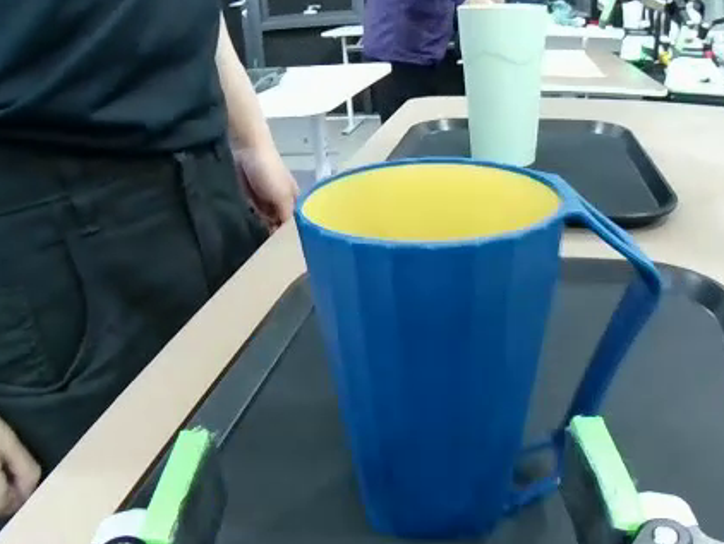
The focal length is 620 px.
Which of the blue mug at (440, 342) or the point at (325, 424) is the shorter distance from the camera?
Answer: The blue mug at (440, 342)
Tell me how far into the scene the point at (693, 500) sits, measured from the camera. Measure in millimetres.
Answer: 201 millimetres
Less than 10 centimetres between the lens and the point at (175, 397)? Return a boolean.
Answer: False
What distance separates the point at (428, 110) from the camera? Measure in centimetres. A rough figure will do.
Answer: 87 centimetres
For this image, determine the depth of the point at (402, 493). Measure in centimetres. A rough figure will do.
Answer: 19 centimetres
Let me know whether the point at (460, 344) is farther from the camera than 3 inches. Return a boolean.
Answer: True
